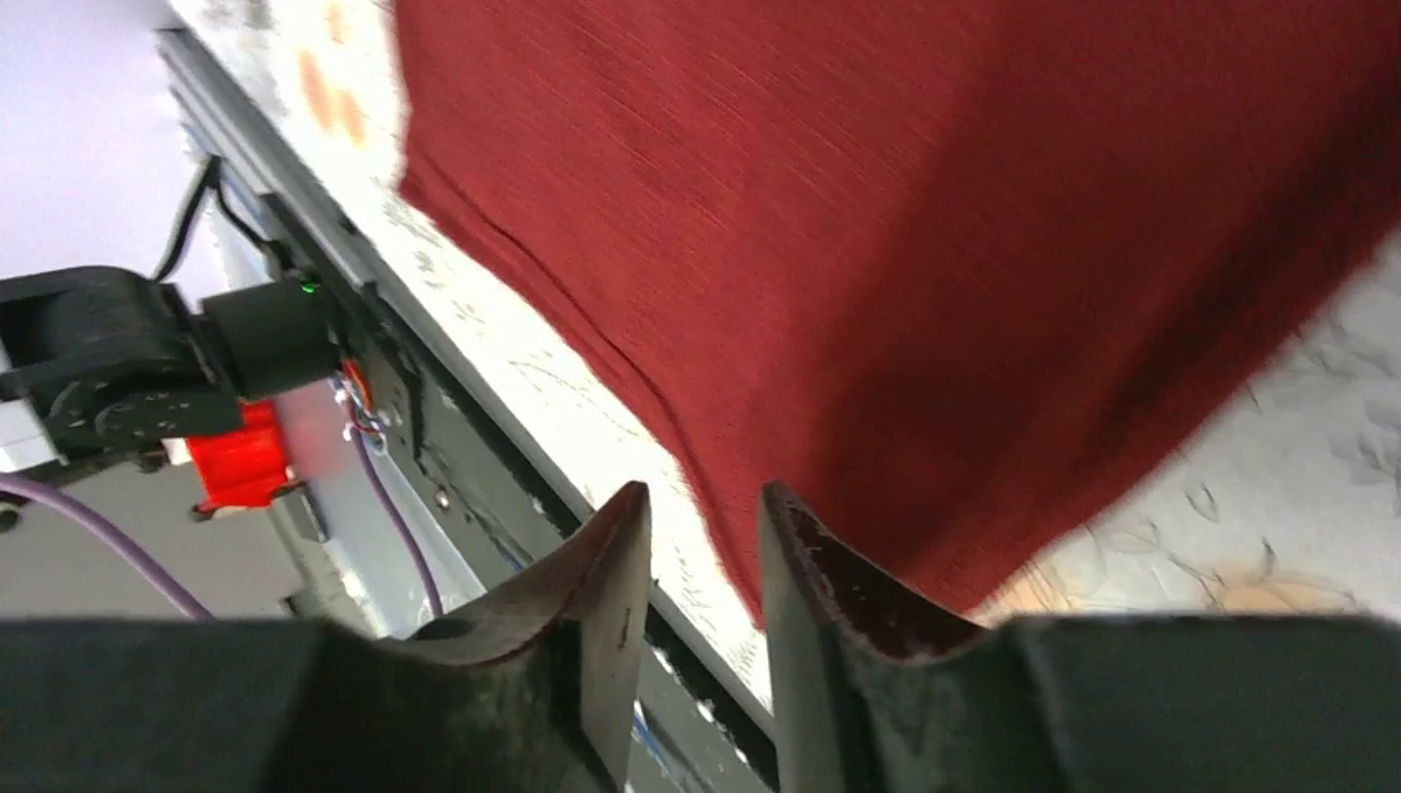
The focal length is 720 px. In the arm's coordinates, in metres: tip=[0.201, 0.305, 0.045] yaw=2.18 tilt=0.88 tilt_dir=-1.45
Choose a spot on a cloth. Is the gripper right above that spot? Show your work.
Cloth: pixel (921, 240)
Where the gripper would land: (813, 431)
Offset right in the image: about 0.022 m
Offset up in the image: about 0.051 m
Image right, in the arm's axes = (cos(yaw), sin(yaw)) = (cos(2.18), sin(2.18)) = (-0.572, 0.820)
Image up, in the arm's axes = (-sin(yaw), cos(yaw)) = (-0.820, -0.572)
Move = offset right * image right + offset up * image up = 0.022 * (-0.572, 0.820) + 0.051 * (-0.820, -0.572) = (-0.054, -0.011) m
New position = tip + move = (0.201, 0.305) + (-0.054, -0.011) = (0.147, 0.294) m
Length of the move = sqrt((-0.054)^2 + (-0.011)^2) = 0.055 m
Lined up (within 0.02 m)? 0.055 >= 0.02, so no
